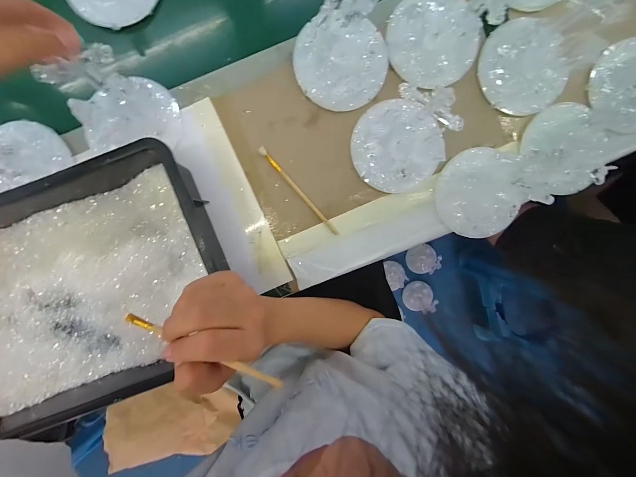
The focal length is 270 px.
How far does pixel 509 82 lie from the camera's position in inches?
14.94

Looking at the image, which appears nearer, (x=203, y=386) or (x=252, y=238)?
(x=203, y=386)

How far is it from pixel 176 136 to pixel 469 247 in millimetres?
1039

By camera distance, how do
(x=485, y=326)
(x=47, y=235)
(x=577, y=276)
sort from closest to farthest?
1. (x=47, y=235)
2. (x=577, y=276)
3. (x=485, y=326)

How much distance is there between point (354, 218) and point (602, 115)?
1.211ft

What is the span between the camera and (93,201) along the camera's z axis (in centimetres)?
37.2

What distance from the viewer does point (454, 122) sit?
12.30 inches

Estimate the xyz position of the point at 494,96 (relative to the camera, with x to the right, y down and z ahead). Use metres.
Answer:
(0.255, -0.206, 0.390)

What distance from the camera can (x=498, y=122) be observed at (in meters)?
0.408

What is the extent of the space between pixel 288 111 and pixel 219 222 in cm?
18.9

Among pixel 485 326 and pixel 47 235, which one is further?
pixel 485 326

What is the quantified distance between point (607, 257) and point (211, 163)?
39.47 inches

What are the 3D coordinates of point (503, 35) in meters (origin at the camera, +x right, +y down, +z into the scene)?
(0.254, -0.278, 0.369)

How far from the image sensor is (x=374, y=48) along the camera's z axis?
1.226 ft

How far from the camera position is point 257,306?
24.1cm

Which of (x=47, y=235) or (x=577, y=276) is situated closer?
(x=47, y=235)

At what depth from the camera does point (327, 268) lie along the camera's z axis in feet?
1.351

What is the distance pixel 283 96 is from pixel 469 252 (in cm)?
95.4

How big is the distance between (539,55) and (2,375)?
861mm

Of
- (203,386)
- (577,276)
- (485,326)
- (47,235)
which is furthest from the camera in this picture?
(485,326)

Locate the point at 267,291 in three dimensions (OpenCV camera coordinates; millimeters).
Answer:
(-77, 80, 411)

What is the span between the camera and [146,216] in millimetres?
379

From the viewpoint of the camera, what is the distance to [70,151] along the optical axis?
1.253 ft
